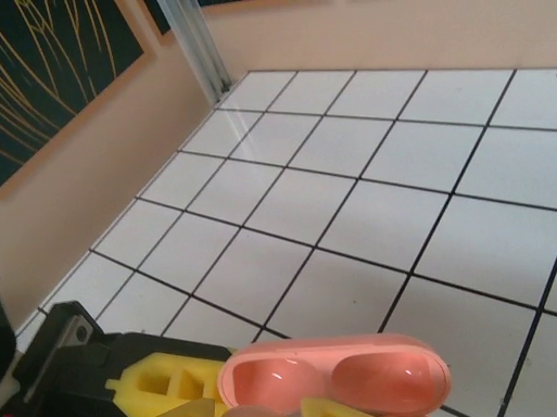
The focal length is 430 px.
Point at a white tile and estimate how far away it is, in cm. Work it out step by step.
Location: (382, 225)
Opposite edges: (341, 209), (428, 233)
Size in pixels = √((428 − 341)² + (233 − 209)²) = 90 px
True size ≈ 9.3 cm
Distance from the camera = focal length × true size / size in pixels = 430 × 9.3 / 90 = 44.4 cm
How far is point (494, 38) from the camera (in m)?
0.473
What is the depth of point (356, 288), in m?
0.391
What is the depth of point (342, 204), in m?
0.460
